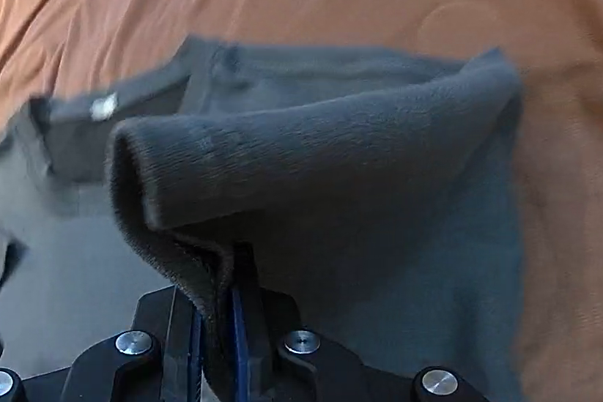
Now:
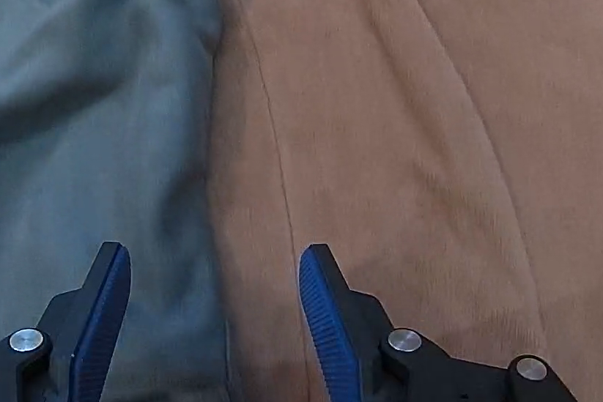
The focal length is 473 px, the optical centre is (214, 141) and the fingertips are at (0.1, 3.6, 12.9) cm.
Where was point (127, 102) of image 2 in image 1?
[432, 243]
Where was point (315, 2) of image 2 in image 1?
[579, 161]
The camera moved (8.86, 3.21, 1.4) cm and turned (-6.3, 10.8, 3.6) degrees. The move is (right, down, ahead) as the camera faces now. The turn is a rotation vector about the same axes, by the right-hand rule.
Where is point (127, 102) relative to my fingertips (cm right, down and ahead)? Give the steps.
Same point in image 1: (432, 243)
Lens distortion: too large to triangulate
Depth by eye ≈ 17.3 cm
Right of the camera = (x − centre x) × depth / focal length = (127 − 214) × 17.3 / 473 = -3.2 cm
Down from the camera = (y − centre y) × depth / focal length = (102 − 141) × 17.3 / 473 = -1.4 cm
Offset = (right, down, depth) − fingertips = (-3.2, -1.4, 17.3) − (0.1, 3.6, 12.9) = (-3.3, -5.0, 4.4) cm
Between the fingers? no
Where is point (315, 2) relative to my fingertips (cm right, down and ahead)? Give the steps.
Same point in image 1: (579, 161)
Lens distortion: too large to triangulate
Depth by eye ≈ 16.4 cm
Right of the camera ≈ 3.7 cm
Down from the camera ≈ -5.1 cm
Offset = (right, down, depth) − fingertips = (3.7, -5.1, 16.4) − (0.1, 3.6, 12.9) = (3.6, -8.7, 3.5) cm
Between the fingers? no
